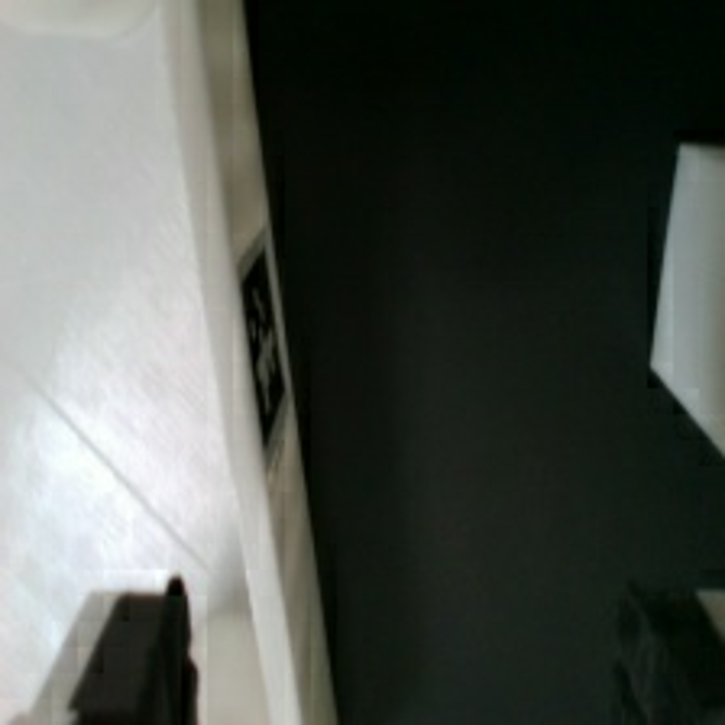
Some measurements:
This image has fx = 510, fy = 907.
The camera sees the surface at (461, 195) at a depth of 118 millimetres.
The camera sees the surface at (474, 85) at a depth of 113 millimetres.
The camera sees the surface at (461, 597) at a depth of 137 millimetres.
